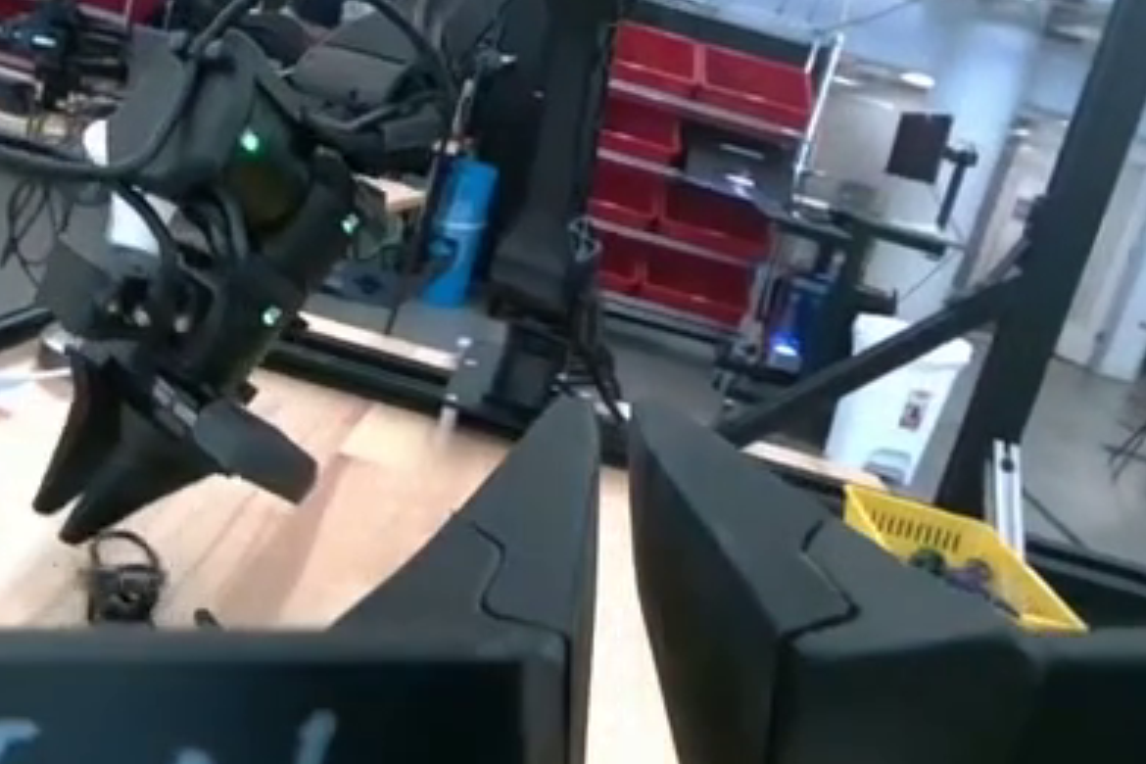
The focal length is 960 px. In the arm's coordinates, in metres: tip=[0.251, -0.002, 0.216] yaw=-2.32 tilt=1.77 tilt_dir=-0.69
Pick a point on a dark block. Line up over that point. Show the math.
Dark block: at (124, 595)
Where the gripper would land: below the picture
Error right in the picture ≈ -0.137 m
Error up in the picture ≈ 0.299 m
Picture right, in the arm's axes = (cos(yaw), sin(yaw)) = (cos(-2.32), sin(-2.32)) = (-0.681, -0.732)
Picture up, in the arm's axes = (-sin(yaw), cos(yaw)) = (0.732, -0.681)
Move = error right × picture right + error up × picture up = -0.137 × (-0.681, -0.732) + 0.299 × (0.732, -0.681) = (0.312, -0.103) m
Target = tip + move = (0.251, -0.002) + (0.312, -0.103) = (0.563, -0.105) m
Length of the move = √(0.312² + (-0.103)²) = 0.329 m
Lined up before the move (within 0.02 m)? 0.329 ≥ 0.02, so no
